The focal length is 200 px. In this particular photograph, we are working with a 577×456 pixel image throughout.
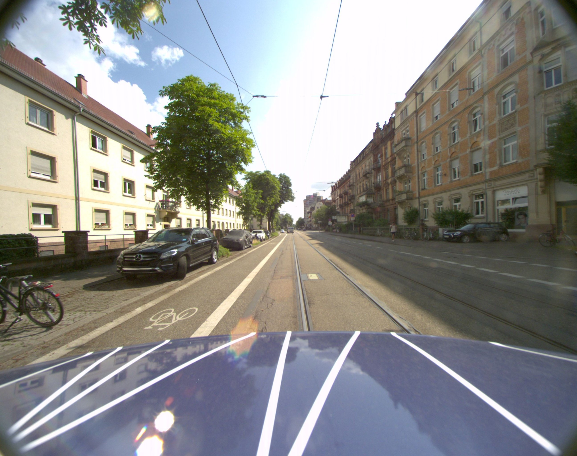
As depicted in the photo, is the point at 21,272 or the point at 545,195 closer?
the point at 21,272

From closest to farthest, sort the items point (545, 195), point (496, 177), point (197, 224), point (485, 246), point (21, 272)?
point (21, 272)
point (485, 246)
point (545, 195)
point (496, 177)
point (197, 224)

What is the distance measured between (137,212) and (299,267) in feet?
61.8

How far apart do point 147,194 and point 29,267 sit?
53.5 feet

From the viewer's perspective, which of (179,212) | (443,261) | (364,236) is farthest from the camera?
(364,236)

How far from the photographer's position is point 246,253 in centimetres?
1515

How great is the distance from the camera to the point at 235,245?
51.2ft

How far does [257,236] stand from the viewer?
81.4 ft

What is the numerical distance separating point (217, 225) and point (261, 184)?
15262 mm

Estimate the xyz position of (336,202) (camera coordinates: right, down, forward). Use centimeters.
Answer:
(1818, -1079, 7890)

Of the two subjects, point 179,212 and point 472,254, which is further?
point 179,212

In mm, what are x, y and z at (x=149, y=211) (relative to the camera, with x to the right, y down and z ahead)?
(-14551, -1925, 21044)

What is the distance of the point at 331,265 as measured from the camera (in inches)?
347

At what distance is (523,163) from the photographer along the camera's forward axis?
14862 mm

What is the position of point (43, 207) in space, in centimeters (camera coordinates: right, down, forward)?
(-1485, -136, 1225)

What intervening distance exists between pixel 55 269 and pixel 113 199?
11869 millimetres

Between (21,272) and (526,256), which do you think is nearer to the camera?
(21,272)

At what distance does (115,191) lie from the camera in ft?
55.9

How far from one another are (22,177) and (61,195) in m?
1.97

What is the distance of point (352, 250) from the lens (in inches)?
523

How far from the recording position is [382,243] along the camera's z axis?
19.1m

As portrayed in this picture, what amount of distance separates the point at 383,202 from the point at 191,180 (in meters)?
35.2

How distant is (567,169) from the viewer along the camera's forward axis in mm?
9246
